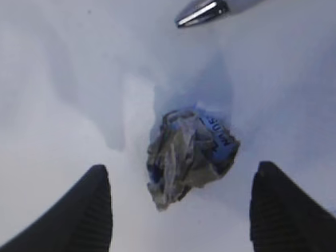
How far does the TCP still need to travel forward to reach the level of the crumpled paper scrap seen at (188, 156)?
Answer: 0.006 m
